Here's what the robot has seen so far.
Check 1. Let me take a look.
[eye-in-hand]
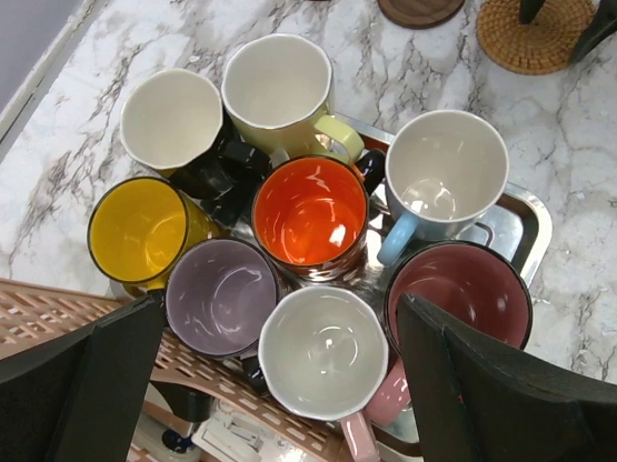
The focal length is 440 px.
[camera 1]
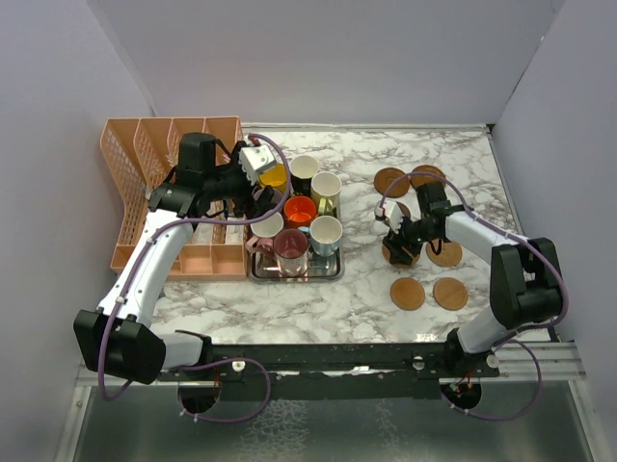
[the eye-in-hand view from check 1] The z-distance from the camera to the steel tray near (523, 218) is 38.5 centimetres.
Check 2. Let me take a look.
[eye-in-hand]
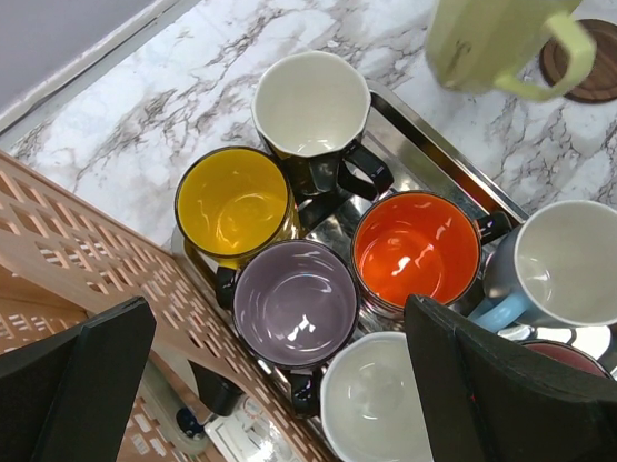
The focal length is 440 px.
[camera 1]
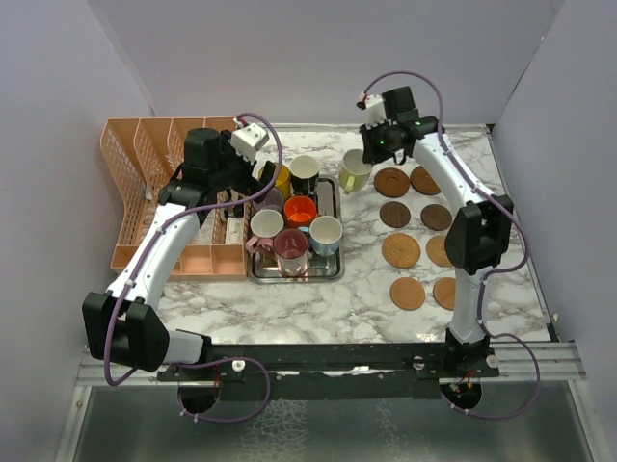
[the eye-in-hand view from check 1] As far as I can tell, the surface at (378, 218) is 40.4 centimetres from the camera.
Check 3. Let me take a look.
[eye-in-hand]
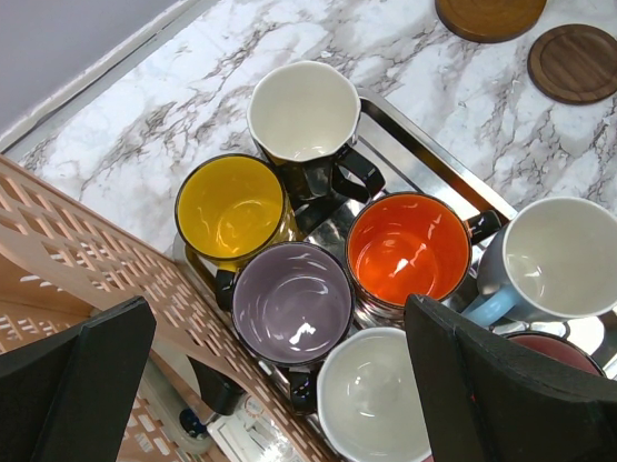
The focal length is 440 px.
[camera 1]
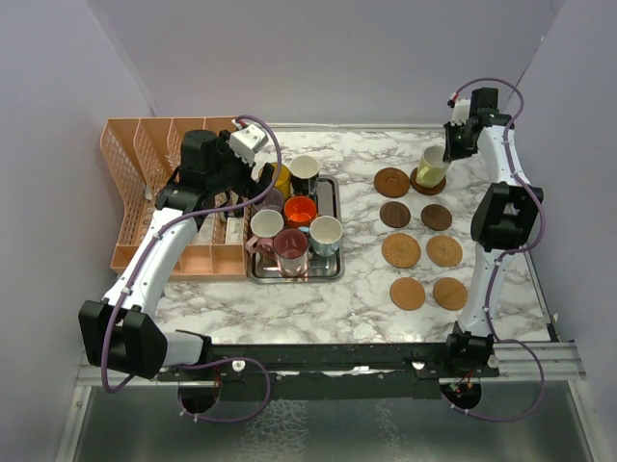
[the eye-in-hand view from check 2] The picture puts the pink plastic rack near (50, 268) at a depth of 15.5 centimetres.
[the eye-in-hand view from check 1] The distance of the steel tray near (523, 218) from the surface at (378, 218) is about 12.5 centimetres.
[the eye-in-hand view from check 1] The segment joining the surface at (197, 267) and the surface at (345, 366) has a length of 14.7 centimetres.
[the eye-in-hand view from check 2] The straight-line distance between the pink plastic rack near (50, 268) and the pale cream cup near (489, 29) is 27.1 centimetres.
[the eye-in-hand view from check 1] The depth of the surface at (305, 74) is 33.8 centimetres.
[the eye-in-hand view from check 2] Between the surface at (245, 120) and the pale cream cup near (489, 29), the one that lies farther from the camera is the surface at (245, 120).
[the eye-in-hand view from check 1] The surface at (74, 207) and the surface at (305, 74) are 28.6 centimetres apart.
